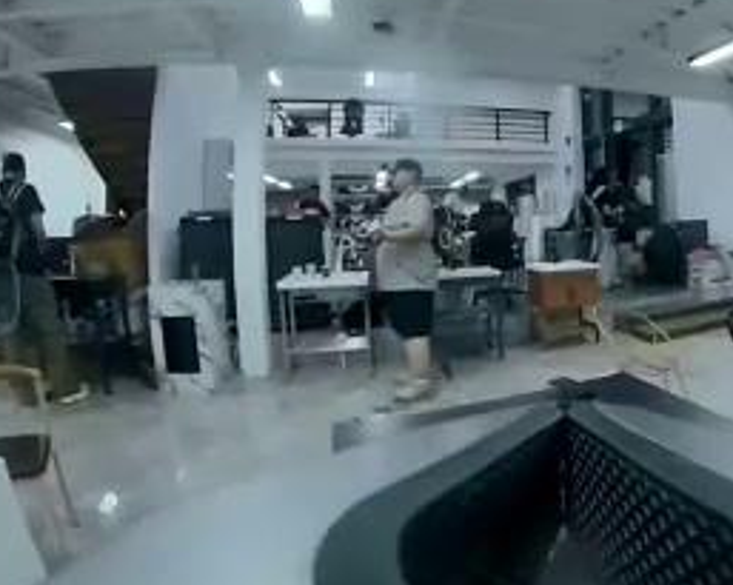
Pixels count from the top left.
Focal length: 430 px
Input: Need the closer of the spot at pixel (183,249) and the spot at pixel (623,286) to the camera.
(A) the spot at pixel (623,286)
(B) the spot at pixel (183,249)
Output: (B)
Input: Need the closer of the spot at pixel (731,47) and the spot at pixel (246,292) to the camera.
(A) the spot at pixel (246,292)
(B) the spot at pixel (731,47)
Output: (B)
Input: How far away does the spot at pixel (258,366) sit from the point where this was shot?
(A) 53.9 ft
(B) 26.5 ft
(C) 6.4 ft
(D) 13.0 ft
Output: (D)
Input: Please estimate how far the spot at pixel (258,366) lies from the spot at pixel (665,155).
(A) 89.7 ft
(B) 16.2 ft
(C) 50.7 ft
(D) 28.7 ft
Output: (B)
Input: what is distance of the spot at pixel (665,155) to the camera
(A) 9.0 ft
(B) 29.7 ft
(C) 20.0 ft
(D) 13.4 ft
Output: (D)
